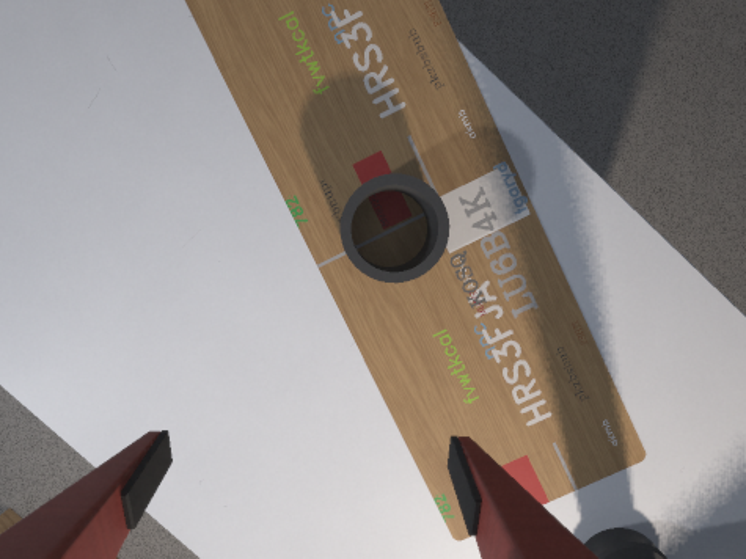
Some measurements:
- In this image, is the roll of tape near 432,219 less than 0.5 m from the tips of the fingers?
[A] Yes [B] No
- [A]
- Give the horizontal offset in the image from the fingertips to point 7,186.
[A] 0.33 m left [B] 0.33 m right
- [A]
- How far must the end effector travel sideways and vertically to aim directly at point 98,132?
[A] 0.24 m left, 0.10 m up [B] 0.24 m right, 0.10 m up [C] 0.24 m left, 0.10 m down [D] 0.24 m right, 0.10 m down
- [A]
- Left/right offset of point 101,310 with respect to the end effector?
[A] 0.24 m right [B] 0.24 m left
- [B]
